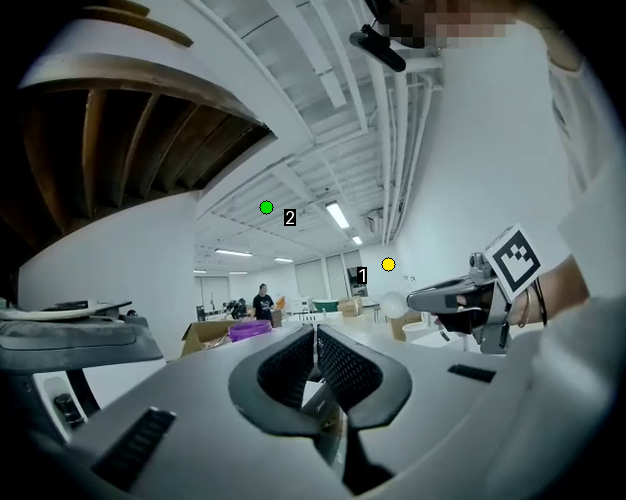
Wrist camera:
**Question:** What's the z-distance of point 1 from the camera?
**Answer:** 4.75 m

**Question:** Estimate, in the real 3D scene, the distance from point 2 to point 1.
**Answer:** 4.29 m

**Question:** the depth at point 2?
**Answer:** 2.60 m

